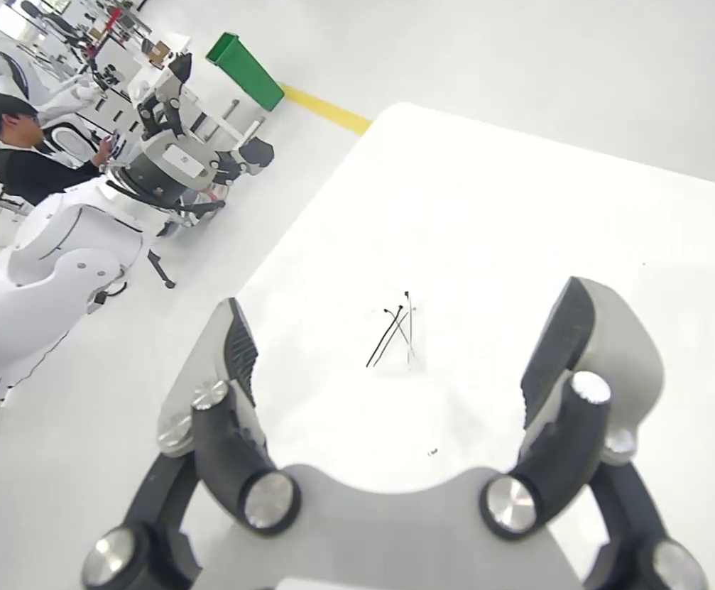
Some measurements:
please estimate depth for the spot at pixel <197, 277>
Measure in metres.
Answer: 2.24
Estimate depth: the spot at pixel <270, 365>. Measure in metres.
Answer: 0.54
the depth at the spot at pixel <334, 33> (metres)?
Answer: 2.35
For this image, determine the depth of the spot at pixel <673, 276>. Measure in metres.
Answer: 0.26
